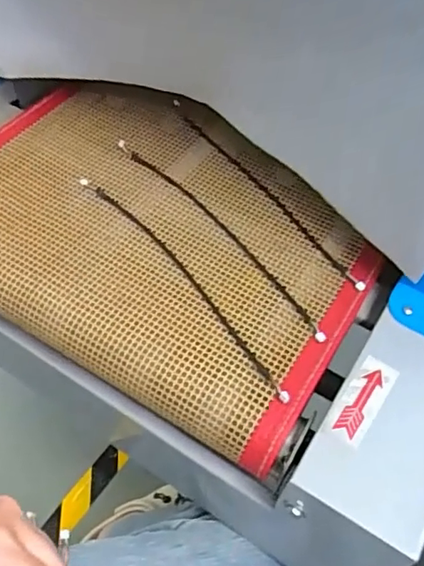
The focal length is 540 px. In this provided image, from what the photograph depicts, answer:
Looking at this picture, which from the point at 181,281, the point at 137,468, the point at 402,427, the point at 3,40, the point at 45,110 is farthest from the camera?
the point at 137,468

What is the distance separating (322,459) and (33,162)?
0.38 meters

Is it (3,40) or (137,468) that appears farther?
(137,468)

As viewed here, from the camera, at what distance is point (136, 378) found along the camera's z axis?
1.336 ft

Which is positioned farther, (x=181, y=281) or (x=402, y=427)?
(x=181, y=281)

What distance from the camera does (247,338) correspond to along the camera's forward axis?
1.369 feet

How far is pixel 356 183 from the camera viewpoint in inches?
27.50

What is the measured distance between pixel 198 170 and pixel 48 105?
0.595ft

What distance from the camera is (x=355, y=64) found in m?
0.54

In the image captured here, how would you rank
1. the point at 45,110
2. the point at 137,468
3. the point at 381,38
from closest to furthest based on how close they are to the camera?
the point at 381,38, the point at 45,110, the point at 137,468

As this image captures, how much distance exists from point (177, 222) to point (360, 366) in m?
0.20

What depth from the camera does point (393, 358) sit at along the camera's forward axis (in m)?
0.40

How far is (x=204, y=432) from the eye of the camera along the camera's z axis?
1.295 feet

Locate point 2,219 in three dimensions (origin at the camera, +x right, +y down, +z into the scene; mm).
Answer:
(-190, -57, 489)

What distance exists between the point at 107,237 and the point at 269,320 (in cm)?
16.1

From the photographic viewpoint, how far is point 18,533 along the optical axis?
0.26 m

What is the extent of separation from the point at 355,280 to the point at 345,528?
7.74 inches

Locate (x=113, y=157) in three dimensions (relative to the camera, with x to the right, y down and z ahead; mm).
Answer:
(-97, -123, 533)

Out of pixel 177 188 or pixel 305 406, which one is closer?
pixel 305 406

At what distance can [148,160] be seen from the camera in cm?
54.0

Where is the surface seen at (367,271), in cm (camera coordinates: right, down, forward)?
(13.0, -0.9, 45.9)

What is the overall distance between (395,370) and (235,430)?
0.12 m

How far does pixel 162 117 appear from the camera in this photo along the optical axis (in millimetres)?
558
